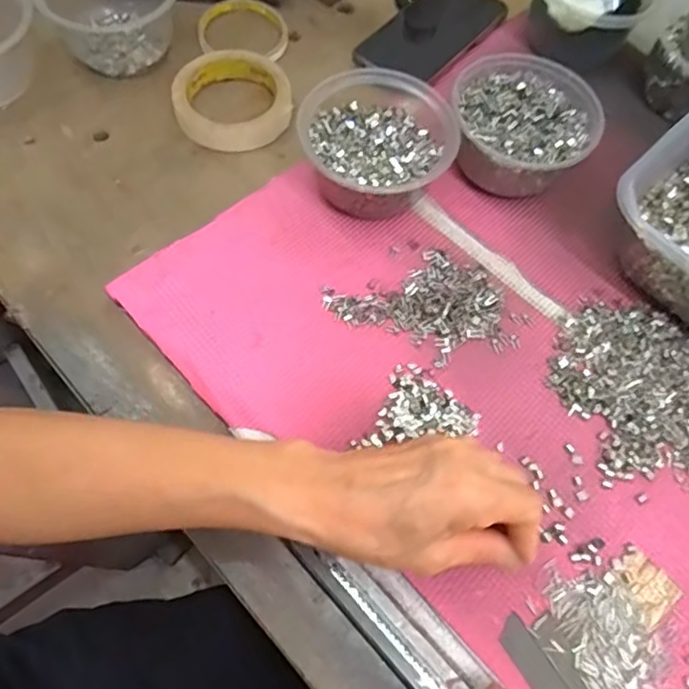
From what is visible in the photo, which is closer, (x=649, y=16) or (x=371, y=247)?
(x=371, y=247)

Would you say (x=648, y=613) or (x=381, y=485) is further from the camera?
(x=648, y=613)

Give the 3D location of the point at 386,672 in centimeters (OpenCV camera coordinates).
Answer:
(2.4, 18.7, 34.3)

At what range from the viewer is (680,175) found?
477mm

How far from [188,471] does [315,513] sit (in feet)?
0.223

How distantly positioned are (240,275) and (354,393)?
0.402ft

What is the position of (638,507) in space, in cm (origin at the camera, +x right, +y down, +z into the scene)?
(18.8, 10.4, 38.5)

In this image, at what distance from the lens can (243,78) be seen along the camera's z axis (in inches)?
21.18

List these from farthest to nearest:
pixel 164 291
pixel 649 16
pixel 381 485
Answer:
pixel 649 16 → pixel 164 291 → pixel 381 485

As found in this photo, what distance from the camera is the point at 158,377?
1.353ft

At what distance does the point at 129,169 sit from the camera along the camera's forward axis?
1.577 feet

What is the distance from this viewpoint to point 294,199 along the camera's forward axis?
47.6cm

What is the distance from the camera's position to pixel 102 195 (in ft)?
1.545

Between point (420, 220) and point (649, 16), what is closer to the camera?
point (420, 220)

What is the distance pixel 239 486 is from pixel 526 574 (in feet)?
0.608

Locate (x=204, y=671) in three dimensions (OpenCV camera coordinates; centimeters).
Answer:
(-12.1, 28.3, 52.1)

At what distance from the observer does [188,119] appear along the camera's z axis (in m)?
0.497

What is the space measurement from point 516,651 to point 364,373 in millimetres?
189

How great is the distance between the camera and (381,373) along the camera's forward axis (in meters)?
0.412

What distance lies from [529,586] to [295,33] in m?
0.516

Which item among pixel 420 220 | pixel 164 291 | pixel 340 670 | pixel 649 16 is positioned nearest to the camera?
pixel 340 670

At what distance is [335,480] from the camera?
30.4cm

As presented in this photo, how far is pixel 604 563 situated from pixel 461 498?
0.142 metres
